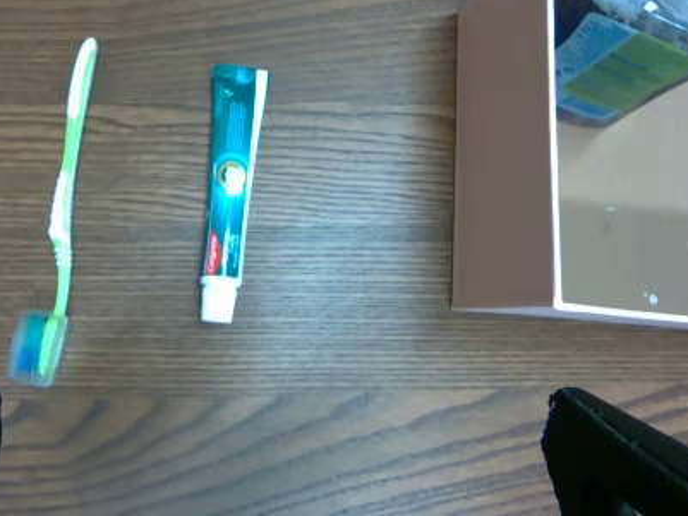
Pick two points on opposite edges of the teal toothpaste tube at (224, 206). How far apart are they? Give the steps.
Actual size ≈ 14.3 cm
Edges: (212, 320), (241, 66)
Size in the image = sqrt((241 - 212)^2 + (320 - 66)^2) = 256 px
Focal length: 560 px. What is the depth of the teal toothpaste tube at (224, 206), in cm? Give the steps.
Distance = focal length * actual size / size in the image = 560 * 14.3 / 256 = 31.3 cm
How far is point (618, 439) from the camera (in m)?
0.07
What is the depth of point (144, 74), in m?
0.32
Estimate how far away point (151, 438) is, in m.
0.28
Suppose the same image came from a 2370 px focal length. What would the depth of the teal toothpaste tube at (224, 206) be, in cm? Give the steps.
Distance = focal length * actual size / size in the image = 2370 * 14.3 / 256 = 132.4 cm
